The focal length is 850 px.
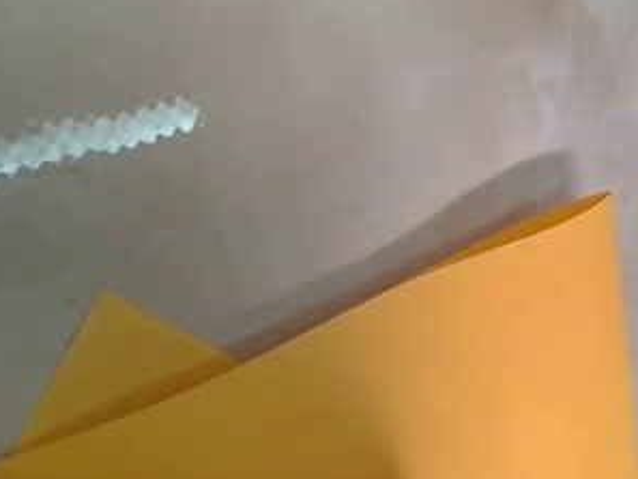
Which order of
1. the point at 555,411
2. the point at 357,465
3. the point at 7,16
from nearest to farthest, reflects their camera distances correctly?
the point at 7,16, the point at 357,465, the point at 555,411

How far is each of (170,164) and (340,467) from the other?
36mm

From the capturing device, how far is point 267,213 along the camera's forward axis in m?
0.083

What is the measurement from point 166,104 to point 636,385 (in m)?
0.091

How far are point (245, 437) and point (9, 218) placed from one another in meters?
0.030

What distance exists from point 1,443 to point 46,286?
0.042 ft

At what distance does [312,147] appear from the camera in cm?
8.6

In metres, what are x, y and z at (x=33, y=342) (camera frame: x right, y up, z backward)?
(-0.023, -0.008, -0.071)

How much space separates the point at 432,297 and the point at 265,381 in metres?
0.023

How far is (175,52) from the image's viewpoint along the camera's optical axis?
0.076 meters

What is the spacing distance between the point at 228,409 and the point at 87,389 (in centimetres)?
1.3

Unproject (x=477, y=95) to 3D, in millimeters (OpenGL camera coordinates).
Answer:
(19, 17, -101)

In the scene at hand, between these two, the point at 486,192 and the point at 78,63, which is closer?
the point at 78,63

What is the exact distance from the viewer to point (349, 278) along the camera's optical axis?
0.298 feet

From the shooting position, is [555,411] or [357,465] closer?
[357,465]

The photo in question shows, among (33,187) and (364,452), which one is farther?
(364,452)

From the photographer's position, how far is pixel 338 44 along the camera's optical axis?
8.7 centimetres

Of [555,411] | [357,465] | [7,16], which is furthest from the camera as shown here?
[555,411]

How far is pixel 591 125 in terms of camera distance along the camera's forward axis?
11.6cm

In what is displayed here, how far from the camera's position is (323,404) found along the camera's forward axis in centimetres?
8.7

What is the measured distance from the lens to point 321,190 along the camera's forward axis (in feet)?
0.286

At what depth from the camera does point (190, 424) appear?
78 mm

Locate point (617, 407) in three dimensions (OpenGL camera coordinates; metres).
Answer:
(0.044, -0.025, -0.121)
